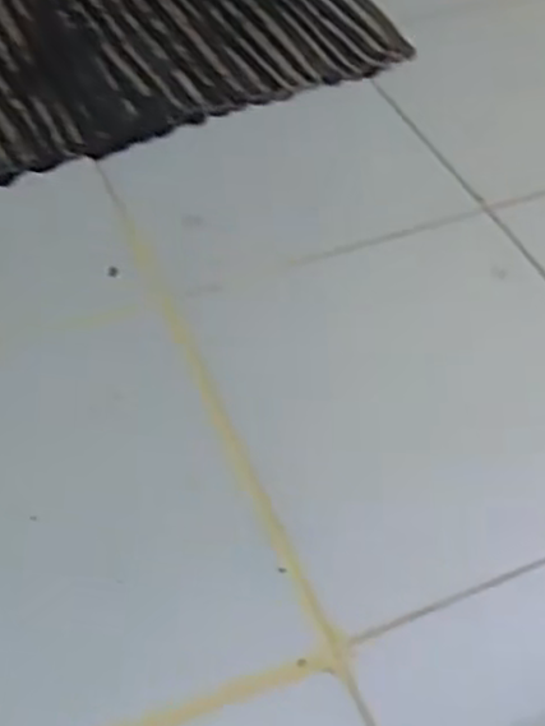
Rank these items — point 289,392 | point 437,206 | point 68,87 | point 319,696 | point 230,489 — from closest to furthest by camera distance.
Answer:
point 319,696
point 230,489
point 289,392
point 437,206
point 68,87

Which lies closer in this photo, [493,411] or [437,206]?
[493,411]

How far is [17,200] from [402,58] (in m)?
0.43

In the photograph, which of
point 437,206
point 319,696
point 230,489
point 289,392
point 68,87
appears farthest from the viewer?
point 68,87

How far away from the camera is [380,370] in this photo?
2.264 feet

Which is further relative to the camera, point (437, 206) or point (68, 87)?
point (68, 87)

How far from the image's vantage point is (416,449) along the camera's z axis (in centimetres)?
66.8

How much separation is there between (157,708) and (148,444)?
168 millimetres

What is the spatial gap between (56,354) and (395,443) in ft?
0.83

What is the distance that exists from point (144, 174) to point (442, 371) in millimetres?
314

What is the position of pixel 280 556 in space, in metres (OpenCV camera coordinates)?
(0.004, 0.119, 0.587)

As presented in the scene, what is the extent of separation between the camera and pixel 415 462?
66.5cm

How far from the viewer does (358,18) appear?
0.99 meters

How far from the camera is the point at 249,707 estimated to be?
530 millimetres

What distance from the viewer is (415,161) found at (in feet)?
2.71

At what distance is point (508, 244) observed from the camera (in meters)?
0.76

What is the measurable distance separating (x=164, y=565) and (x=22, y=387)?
172mm

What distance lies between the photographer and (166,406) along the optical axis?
64.3 centimetres

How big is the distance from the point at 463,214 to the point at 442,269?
2.95 inches

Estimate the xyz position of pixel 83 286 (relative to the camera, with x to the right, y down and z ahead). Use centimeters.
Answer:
(-14.8, -6.0, 72.2)

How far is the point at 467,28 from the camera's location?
0.95 meters

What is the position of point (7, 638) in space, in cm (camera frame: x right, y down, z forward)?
(-15.4, 15.9, 55.3)
